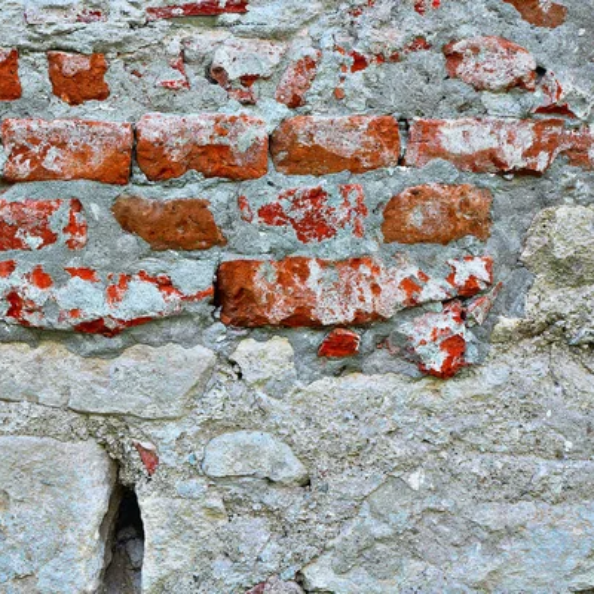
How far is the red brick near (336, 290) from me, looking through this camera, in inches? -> 44.7 inches
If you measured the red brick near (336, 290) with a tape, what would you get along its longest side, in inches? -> 10.2 inches
